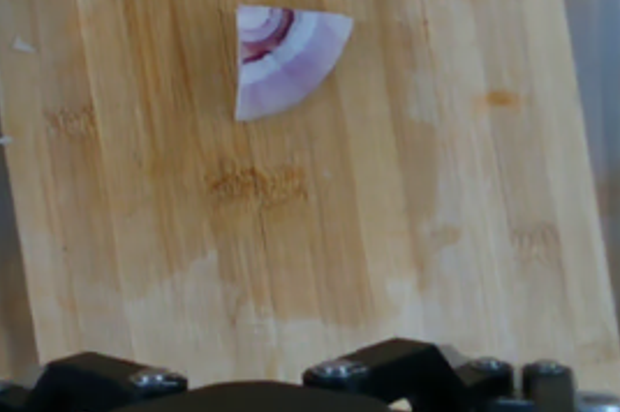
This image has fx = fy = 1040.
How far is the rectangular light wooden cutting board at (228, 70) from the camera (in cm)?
43.0
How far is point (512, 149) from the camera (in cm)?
43.3
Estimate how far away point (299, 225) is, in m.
0.431
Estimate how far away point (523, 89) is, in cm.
43.3
